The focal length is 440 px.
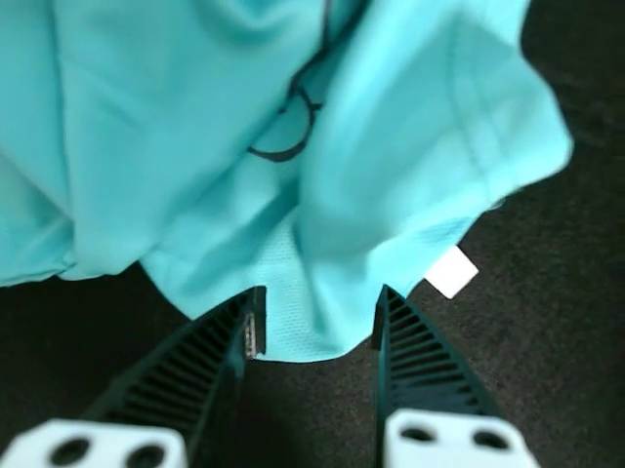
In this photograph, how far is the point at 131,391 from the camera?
0.281 ft

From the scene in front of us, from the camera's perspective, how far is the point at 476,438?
0.249ft

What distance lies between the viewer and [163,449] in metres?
0.071

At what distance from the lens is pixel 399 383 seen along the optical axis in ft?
0.292

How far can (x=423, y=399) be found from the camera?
0.279 ft

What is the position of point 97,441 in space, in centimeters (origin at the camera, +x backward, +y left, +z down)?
(-7.0, 3.2, 3.4)

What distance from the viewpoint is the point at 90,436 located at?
0.071 metres

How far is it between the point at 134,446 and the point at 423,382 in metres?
0.054

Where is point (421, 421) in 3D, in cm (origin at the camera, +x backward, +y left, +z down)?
(-7.7, -2.1, 3.3)

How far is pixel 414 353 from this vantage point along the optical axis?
9.8cm

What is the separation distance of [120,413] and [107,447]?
1.1 centimetres

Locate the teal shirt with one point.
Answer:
(293, 146)

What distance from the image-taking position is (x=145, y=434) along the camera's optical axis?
72 millimetres
